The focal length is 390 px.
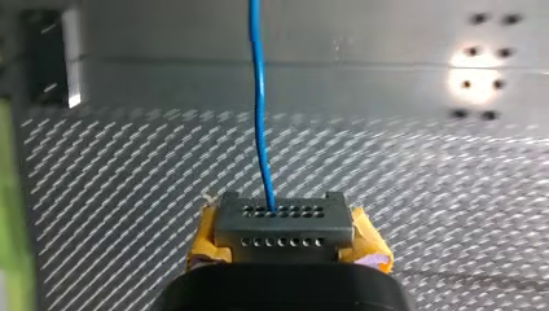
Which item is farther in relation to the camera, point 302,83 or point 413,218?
point 413,218

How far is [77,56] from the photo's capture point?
1.391 feet

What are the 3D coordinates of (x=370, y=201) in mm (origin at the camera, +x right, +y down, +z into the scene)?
(106, 39, 437)

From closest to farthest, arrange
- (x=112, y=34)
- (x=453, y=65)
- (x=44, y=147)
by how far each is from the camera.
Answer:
(x=453, y=65), (x=112, y=34), (x=44, y=147)

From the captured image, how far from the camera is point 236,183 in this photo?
0.45 m

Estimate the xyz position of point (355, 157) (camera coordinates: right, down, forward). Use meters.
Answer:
(0.086, -0.010, 0.425)

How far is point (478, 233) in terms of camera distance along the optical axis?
43.7cm

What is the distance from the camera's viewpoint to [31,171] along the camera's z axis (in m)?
0.47

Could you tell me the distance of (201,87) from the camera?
0.42m

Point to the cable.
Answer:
[259, 110]

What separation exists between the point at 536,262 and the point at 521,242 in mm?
32

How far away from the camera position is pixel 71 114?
0.44 meters

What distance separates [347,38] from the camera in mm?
391

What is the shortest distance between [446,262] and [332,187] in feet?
0.52

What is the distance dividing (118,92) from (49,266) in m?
0.25

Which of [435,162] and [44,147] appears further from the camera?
[44,147]

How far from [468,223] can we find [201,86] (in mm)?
329

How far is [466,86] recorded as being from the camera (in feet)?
1.29
